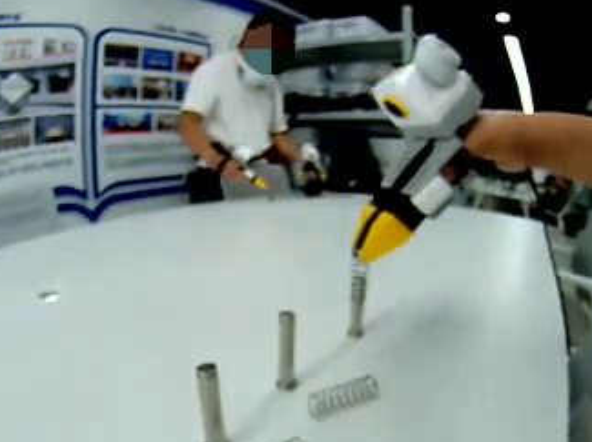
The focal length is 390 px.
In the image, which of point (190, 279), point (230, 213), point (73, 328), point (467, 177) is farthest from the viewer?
point (230, 213)

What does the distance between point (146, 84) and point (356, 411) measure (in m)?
2.720

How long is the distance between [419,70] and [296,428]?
28.4cm

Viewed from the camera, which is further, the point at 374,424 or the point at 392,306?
the point at 392,306

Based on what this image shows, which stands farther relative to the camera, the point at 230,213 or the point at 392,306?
the point at 230,213

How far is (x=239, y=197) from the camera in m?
1.665

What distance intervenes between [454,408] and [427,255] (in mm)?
475

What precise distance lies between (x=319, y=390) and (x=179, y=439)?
110 mm

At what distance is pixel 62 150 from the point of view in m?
2.046

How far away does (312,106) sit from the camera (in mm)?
2501

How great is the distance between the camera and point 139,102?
8.056 ft

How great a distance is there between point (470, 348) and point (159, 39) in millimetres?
2836

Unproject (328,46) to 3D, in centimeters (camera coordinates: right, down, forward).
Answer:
(20.9, -115.3, 233.2)

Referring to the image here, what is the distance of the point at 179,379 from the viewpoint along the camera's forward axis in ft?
0.889

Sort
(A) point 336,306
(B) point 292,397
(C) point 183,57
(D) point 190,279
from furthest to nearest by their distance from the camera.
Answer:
(C) point 183,57, (D) point 190,279, (A) point 336,306, (B) point 292,397

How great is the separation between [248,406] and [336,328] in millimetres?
150

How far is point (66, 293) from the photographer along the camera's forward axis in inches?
18.16

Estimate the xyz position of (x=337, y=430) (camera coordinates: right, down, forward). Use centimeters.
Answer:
(2.8, 13.1, 21.7)

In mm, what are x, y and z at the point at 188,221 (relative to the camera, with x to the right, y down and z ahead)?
(-299, -7, 1057)

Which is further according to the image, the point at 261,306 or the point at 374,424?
the point at 261,306

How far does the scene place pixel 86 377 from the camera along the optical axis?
0.864ft

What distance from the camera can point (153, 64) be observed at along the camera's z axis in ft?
8.150

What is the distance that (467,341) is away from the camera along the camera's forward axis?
1.131 ft
